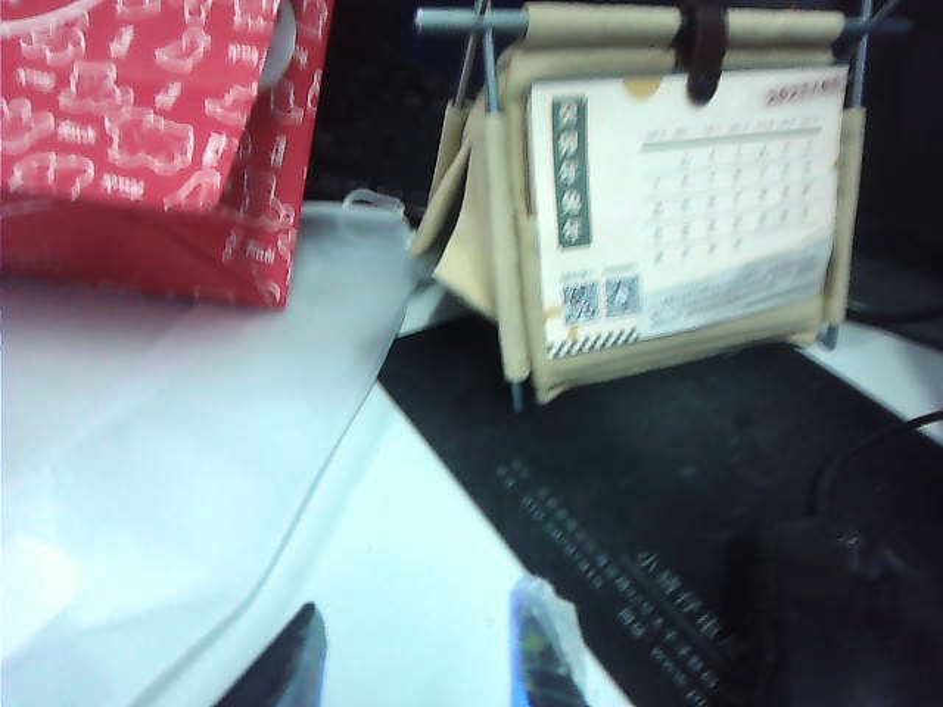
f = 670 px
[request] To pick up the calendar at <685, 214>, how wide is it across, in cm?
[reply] 11.2
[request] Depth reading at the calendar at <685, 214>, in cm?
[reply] 30.4
